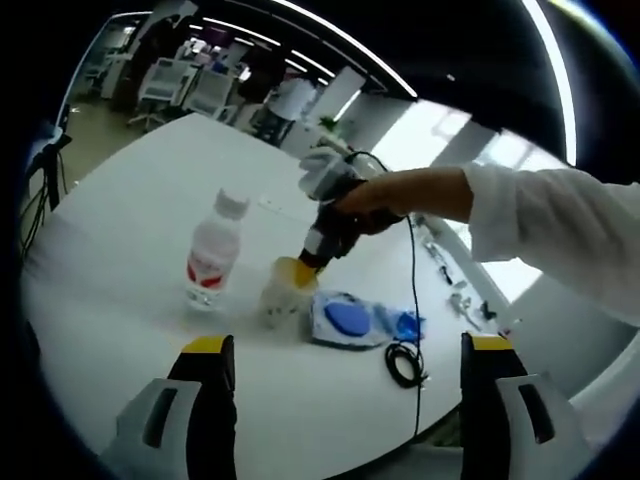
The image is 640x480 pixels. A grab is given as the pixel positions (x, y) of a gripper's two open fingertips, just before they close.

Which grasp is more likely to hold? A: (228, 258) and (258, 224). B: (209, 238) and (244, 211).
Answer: B

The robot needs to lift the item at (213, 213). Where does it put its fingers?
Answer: [[192, 221], [257, 235]]

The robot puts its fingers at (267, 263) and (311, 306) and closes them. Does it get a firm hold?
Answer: Yes

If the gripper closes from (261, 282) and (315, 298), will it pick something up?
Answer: Yes

